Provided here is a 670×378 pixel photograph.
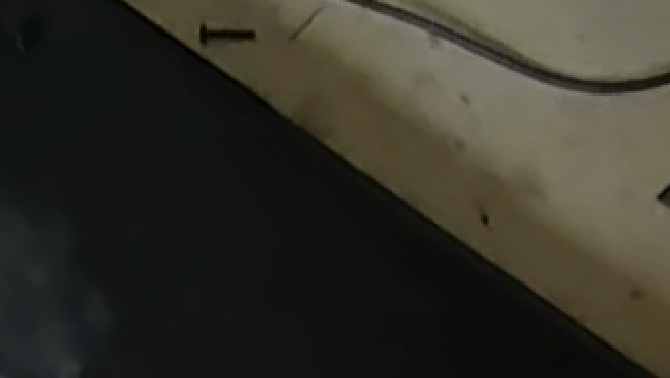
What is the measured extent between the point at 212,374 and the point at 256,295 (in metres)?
0.019

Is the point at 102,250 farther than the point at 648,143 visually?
No

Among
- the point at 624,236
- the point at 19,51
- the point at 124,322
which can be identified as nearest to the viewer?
the point at 124,322

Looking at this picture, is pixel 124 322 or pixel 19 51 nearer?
pixel 124 322

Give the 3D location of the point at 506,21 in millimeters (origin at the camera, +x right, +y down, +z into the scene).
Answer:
(56, -54, 402)

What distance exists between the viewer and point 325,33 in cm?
38.7

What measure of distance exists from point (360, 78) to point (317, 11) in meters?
0.031

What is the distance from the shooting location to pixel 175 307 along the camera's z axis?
10.02 inches

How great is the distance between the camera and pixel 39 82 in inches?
11.51

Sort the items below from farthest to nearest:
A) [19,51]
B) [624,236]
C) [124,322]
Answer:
[624,236]
[19,51]
[124,322]

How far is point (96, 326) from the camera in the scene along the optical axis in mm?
253

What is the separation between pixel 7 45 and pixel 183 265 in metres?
0.081

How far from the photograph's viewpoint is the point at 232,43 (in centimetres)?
38.5

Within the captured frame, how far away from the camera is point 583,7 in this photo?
1.325 feet

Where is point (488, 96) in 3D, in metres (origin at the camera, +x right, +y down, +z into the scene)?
(0.046, -0.028, 0.372)

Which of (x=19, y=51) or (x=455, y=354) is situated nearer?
(x=455, y=354)

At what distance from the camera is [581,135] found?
0.362 metres

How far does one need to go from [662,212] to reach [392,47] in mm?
97

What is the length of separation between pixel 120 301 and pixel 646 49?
0.209 metres

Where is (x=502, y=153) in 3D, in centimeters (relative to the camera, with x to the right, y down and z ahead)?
(4.8, -1.0, 35.8)

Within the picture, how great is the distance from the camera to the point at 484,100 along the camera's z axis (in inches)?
14.60

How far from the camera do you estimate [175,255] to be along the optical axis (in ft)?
0.854

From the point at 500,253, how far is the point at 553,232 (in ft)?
0.054
